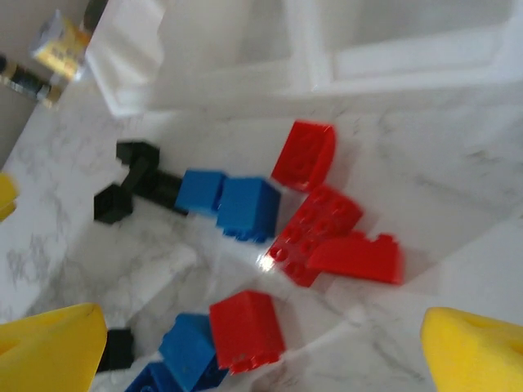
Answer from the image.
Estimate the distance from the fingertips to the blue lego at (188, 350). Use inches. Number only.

5.4

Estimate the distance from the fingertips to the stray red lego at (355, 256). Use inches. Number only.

3.8

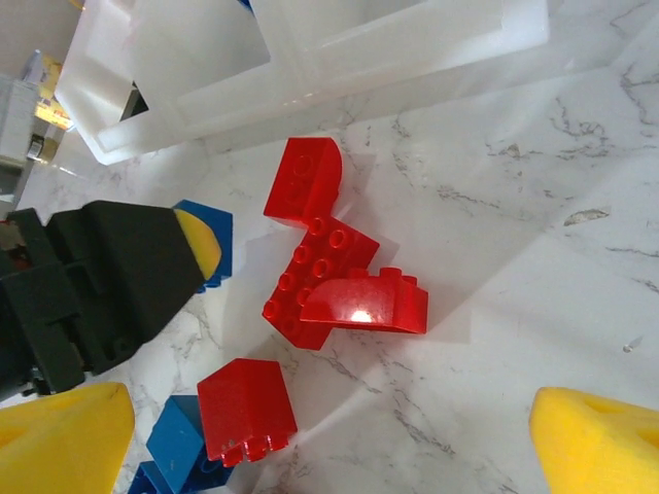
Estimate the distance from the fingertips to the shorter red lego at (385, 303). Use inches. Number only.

2.8

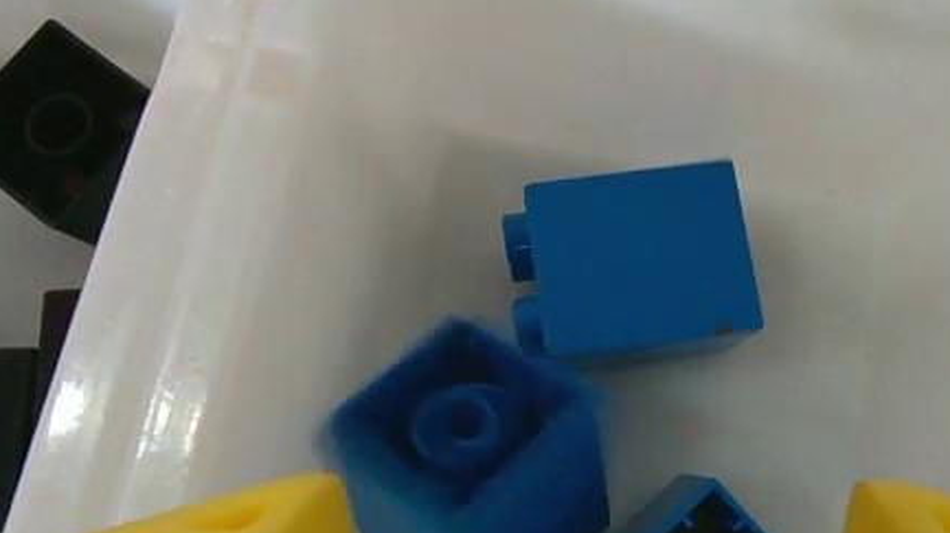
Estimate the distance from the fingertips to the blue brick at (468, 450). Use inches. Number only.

1.5

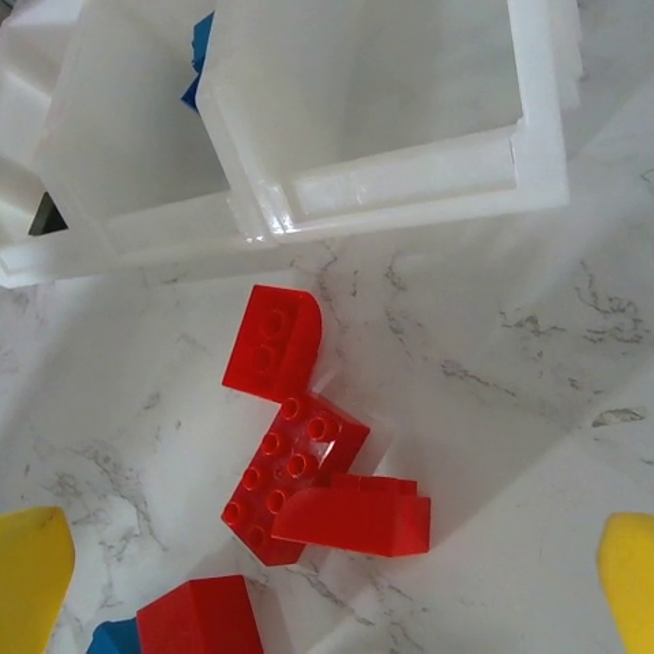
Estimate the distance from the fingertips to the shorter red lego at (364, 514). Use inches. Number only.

3.3

